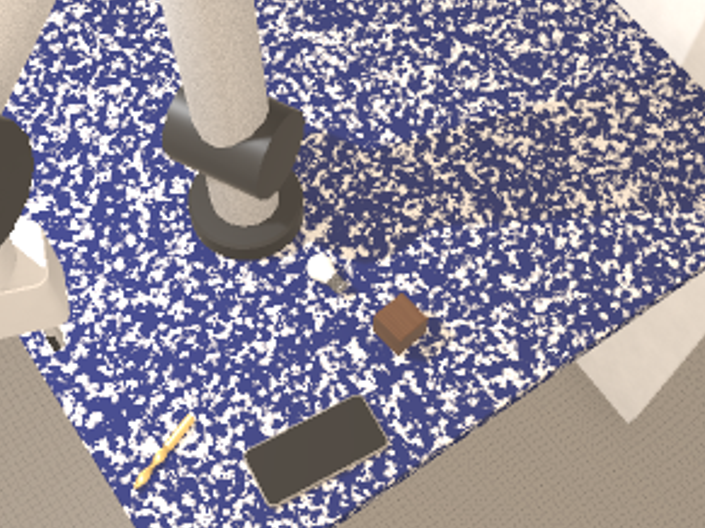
Depth to pixel <216, 228>, please. Answer in centimetres. Roughly is fine. -> 111
Depth to pixel <422, 504>, please. Answer in centimetres. Roughly is fine. -> 188
What distance separates the phone at pixel <316, 451> from the camera? Answer in centimetres. Roughly is fine. -> 101
What is the true 3D distance from pixel <308, 270> to the cube at pixel <400, 323>? Answer in centimetres. Roughly is fine. -> 13
How far from the camera would you say the cube at pixel <400, 323> is? Answer in centimetres. Roughly is fine. -> 105
From where this photo was taken, how far away is pixel <308, 270>? Answer in centimetres. Roughly is fine. -> 110
